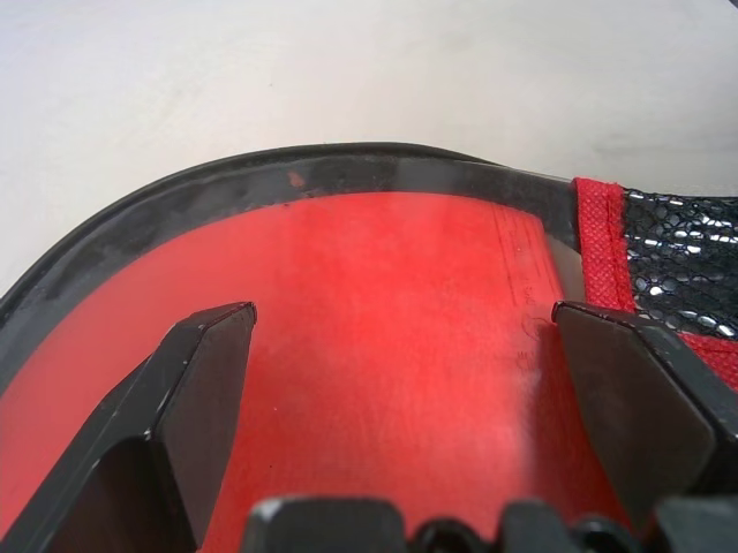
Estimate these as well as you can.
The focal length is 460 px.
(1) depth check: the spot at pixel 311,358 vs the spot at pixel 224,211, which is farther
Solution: The spot at pixel 224,211
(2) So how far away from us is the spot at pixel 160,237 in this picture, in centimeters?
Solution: 13.7 centimeters
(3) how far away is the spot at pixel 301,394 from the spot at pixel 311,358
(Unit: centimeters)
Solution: 0.9 centimeters
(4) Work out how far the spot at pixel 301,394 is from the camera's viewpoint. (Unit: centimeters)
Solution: 10.4 centimeters
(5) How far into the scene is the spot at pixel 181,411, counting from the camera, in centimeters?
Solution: 6.5 centimeters
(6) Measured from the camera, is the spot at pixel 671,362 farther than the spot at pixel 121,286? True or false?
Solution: False
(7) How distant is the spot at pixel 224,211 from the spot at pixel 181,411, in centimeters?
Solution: 9.0 centimeters
